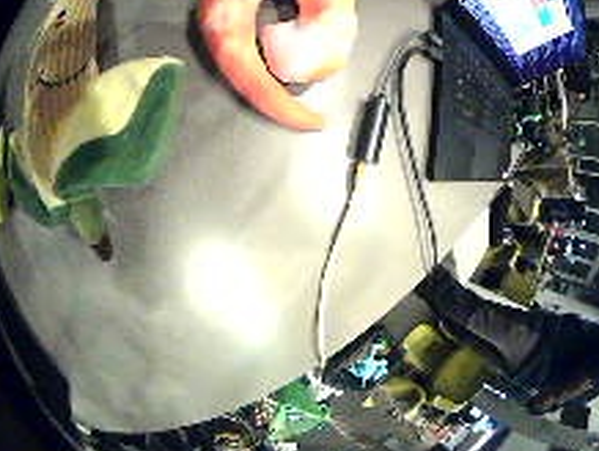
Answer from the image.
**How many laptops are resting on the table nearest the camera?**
One laptop

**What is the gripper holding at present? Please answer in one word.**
Nothing

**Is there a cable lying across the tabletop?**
Yes, a cable lies across the tabletop.

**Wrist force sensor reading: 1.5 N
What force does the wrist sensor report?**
The wrist sensor reports a force of 1.5 N.

**Of the open laptop near x=501, y=45 and the orange-pink shrimp toy near x=281, y=31, which sits deeper in the scene?**
the open laptop

